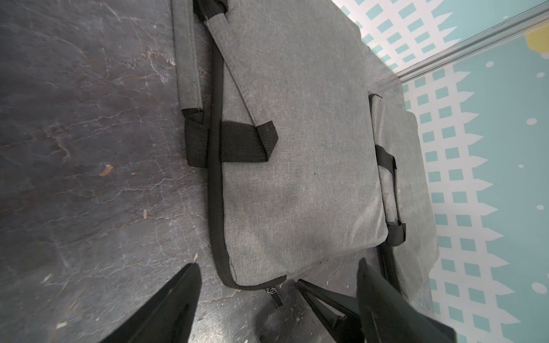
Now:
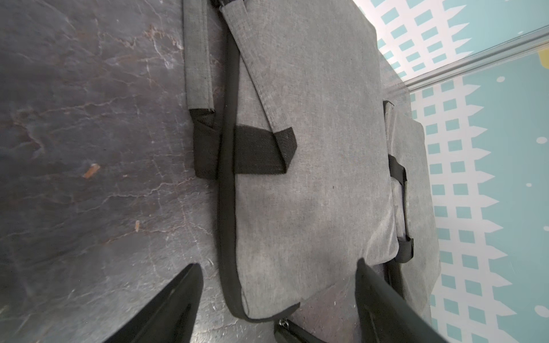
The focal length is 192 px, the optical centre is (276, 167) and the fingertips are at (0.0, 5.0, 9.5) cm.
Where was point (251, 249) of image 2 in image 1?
[237, 226]
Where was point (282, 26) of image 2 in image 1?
[261, 32]
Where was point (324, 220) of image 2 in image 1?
[307, 203]
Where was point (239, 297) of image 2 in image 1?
[227, 267]
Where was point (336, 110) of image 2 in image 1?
[317, 104]
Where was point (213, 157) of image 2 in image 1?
[202, 149]
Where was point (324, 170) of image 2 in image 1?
[305, 158]
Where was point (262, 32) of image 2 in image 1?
[243, 39]
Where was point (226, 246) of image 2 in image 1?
[215, 223]
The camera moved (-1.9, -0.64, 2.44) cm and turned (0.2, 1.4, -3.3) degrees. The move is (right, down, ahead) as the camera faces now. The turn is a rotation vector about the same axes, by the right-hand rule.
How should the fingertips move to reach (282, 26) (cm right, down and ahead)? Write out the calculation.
Same point in image 1: (261, 32)
Lens distortion: small
With the camera's turn undone = (261, 32) rotated by (-0.2, -1.4, 3.3) degrees = (264, 32)
Shift in x = 264 − 282 = -18 px
Pixels from centre = 264 − 276 = -12 px
Depth = (focal length × move right − pixels from centre × move ahead) / shift = (192 × (-1.9) − (-12) × 2.44) / (-18) = (-364.8 − (-29.28)) / (-18) = -335.52 / (-18) = 18.6 cm
Right of the camera ≈ 0.6 cm
Down from the camera ≈ -12.8 cm
Offset = (right, down, depth) − fingertips = (0.6, -12.8, 18.6) − (0.0, 5.0, 9.5) = (0.6, -17.8, 9.1) cm
If I closed now, would that point be between the fingertips? no
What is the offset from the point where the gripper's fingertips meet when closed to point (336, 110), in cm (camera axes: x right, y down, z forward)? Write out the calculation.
Same point in image 1: (317, 104)
Lens distortion: small
With the camera's turn undone = (317, 104) rotated by (-0.2, -1.4, 3.3) degrees = (316, 107)
Shift in x = 316 − 336 = -20 px
Pixels from centre = 316 − 276 = 40 px
Depth = (focal length × move right − pixels from centre × move ahead) / shift = (192 × (-1.9) − 40 × 2.44) / (-20) = (-364.8 − 97.6) / (-20) = -462.4 / (-20) = 23.1 cm
Right of the camera ≈ 7.2 cm
Down from the camera ≈ -6.5 cm
Offset = (right, down, depth) − fingertips = (7.2, -6.5, 23.1) − (0.0, 5.0, 9.5) = (7.2, -11.5, 13.6) cm
If I closed now, would that point be between the fingertips? no
